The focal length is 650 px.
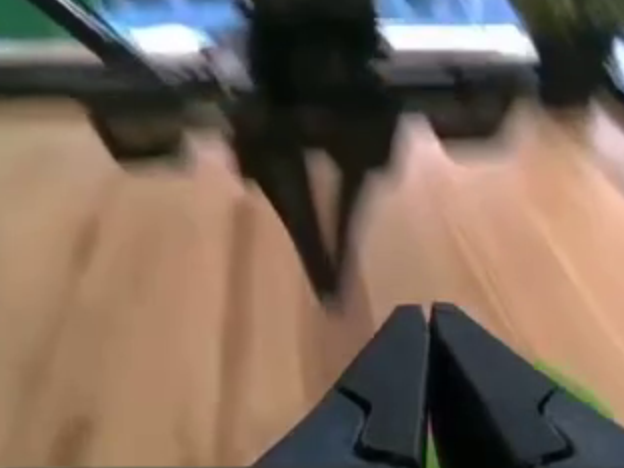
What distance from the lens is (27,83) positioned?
2.232 feet

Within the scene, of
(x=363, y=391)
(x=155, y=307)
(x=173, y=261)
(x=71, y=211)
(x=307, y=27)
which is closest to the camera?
(x=363, y=391)

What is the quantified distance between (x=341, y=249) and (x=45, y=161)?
0.388m

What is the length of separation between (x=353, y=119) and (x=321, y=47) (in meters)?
0.032

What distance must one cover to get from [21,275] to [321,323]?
19.7cm

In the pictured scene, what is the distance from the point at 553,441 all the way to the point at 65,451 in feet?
0.975

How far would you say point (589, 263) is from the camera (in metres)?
0.431

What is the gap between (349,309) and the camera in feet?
1.300

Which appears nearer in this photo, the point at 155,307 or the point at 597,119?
the point at 155,307

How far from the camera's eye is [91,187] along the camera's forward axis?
0.530 m

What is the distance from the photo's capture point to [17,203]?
0.509 meters

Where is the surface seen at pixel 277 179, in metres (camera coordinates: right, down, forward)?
(-0.013, -0.023, 0.266)

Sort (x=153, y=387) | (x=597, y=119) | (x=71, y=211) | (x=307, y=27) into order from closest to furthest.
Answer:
(x=307, y=27) < (x=153, y=387) < (x=71, y=211) < (x=597, y=119)

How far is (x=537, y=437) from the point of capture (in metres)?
0.061

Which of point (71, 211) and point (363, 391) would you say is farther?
point (71, 211)

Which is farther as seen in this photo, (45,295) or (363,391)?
(45,295)

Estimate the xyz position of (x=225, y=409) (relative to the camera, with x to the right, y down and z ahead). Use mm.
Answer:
(-42, 88, 330)

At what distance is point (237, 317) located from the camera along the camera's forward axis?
39.0cm

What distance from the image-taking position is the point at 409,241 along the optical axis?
0.456m

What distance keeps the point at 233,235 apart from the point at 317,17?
244mm

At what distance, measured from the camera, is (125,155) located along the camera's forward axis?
0.930ft

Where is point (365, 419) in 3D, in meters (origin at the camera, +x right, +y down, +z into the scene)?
(0.006, 0.019, 0.066)

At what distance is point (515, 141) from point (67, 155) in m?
0.407
